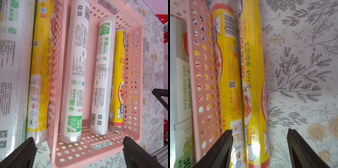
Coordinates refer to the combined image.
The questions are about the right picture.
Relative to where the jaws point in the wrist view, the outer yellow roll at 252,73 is 3.3 centimetres up.
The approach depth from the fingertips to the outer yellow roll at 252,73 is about 7.9 centimetres.
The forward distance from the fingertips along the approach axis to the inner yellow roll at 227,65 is 9.4 centimetres.
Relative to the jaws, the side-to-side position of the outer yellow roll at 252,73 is 1.2 centimetres left.
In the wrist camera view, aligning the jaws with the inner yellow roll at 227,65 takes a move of 5.7 centimetres left and 4.1 centimetres up.
